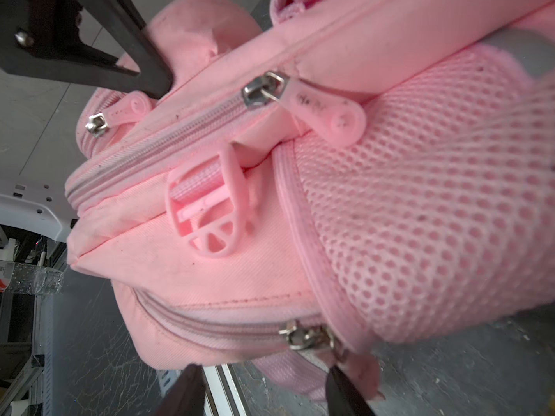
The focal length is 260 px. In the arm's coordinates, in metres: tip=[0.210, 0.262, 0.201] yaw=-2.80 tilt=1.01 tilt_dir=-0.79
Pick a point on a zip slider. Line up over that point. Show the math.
Zip slider: pixel (332, 114)
Spot straight below the gripper: (377, 358)
Gap right in the image ≈ 0.043 m, ignoring height (the point only appears left of the landing spot because of the viewpoint)
Gap up in the image ≈ 0.073 m
Image right, in the arm's axes = (cos(yaw), sin(yaw)) = (cos(-2.80), sin(-2.80)) = (-0.942, -0.335)
Image up, in the arm's axes = (-sin(yaw), cos(yaw)) = (0.335, -0.942)
Move = gap right × image right + gap up × image up = 0.043 × (-0.942, -0.335) + 0.073 × (0.335, -0.942) = (-0.016, -0.083) m
Target = tip + move = (0.210, 0.262) + (-0.016, -0.083) = (0.194, 0.179) m
Length of the move = √((-0.016)² + (-0.083)²) = 0.085 m
Lined up before moving (within 0.02 m)? 0.085 ≥ 0.02, so no
